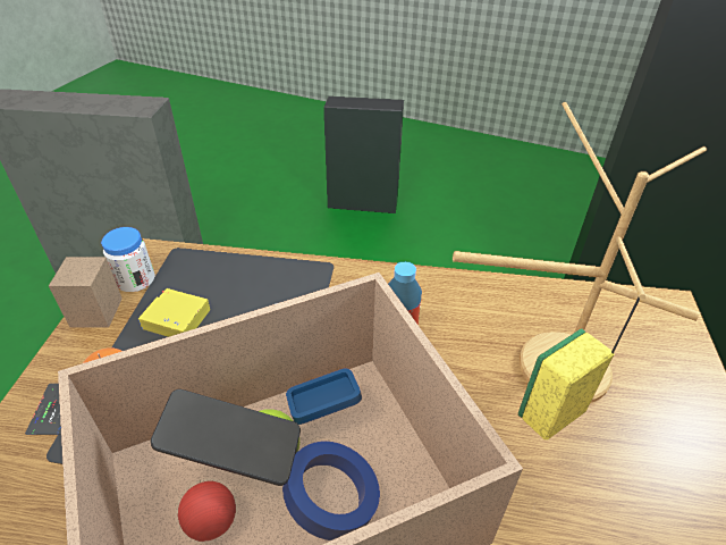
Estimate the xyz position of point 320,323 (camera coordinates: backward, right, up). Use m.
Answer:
(-0.719, -0.057, -0.066)

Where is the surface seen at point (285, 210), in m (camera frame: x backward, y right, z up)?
(-2.724, -0.391, 0.309)

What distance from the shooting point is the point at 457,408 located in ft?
1.94

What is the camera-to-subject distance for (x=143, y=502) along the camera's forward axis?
0.65 m

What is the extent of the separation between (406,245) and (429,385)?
6.236 feet

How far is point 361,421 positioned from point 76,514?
1.218ft

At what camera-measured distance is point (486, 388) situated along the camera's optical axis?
31.39 inches

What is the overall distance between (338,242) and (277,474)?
1.97 meters

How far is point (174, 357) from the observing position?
2.107ft

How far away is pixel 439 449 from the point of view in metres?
0.67

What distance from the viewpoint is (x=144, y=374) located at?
63.8 centimetres

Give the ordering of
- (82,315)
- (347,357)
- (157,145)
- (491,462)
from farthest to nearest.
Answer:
(157,145) → (82,315) → (347,357) → (491,462)

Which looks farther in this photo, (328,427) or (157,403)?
(328,427)

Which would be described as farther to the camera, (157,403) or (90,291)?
(90,291)

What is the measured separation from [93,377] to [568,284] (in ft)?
2.48

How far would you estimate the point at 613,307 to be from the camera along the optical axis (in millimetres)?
924

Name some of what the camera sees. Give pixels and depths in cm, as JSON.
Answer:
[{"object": "box", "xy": [86, 292], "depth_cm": 81.6}, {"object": "jar", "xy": [128, 259], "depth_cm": 87.8}, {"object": "phone", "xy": [227, 437], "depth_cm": 61.5}]

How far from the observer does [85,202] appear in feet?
6.37
